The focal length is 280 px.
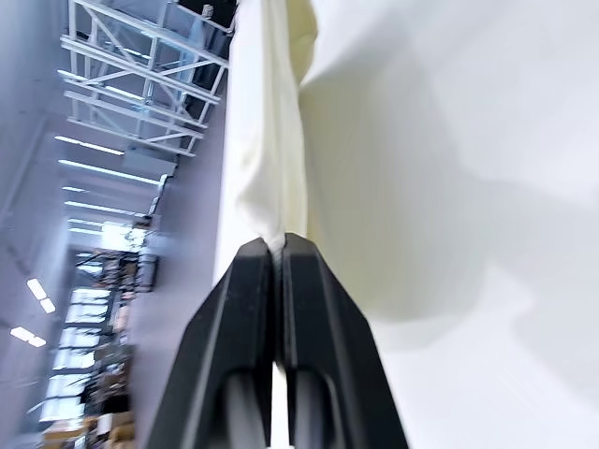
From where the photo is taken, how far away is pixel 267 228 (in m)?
0.085

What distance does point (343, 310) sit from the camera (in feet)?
0.205

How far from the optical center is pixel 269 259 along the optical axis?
76 mm

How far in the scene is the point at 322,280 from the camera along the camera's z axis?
0.066 metres

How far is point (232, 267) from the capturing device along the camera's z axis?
70 millimetres
